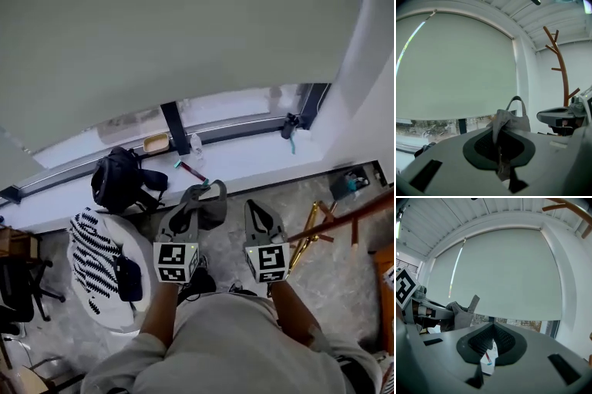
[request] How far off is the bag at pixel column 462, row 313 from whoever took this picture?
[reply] The camera is 5.3 inches from the bag at pixel column 462, row 313.
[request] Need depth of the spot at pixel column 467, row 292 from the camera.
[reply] I'd say 32.2 inches.
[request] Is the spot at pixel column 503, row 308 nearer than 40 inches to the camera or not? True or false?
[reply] True
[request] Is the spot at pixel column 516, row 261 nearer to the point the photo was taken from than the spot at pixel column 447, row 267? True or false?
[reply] True
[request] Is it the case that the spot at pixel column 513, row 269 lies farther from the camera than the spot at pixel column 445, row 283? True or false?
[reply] False
